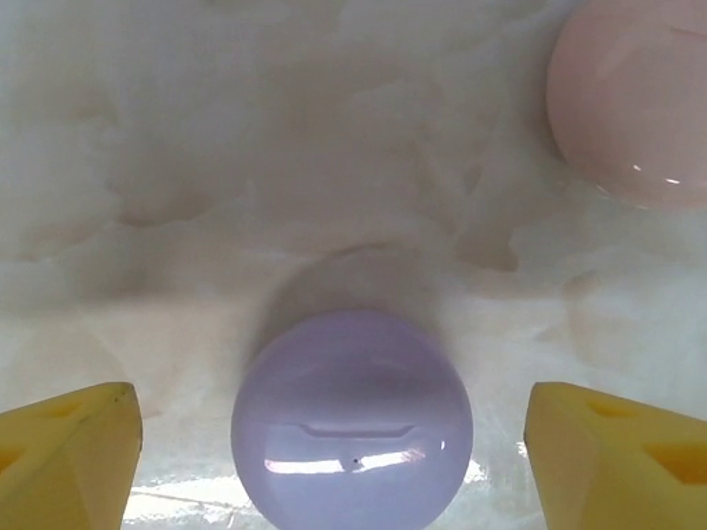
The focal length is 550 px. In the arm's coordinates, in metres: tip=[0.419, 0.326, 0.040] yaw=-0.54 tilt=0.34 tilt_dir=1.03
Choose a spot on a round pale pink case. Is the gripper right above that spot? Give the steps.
Round pale pink case: pixel (663, 74)
Spot straight below the gripper: (334, 384)
Error right in the picture: about 0.060 m
Error up in the picture: about 0.058 m
Picture right, in the arm's axes = (cos(yaw), sin(yaw)) = (cos(-0.54), sin(-0.54)) = (0.858, -0.514)
Picture up, in the arm's axes = (-sin(yaw), cos(yaw)) = (0.514, 0.858)
Move = error right * picture right + error up * picture up = 0.060 * (0.858, -0.514) + 0.058 * (0.514, 0.858) = (0.081, 0.019) m
Target = tip + move = (0.419, 0.326) + (0.081, 0.019) = (0.500, 0.345) m
Length of the move = sqrt(0.081^2 + 0.019^2) = 0.083 m
Lined up (within 0.02 m)? 0.083 >= 0.02, so no
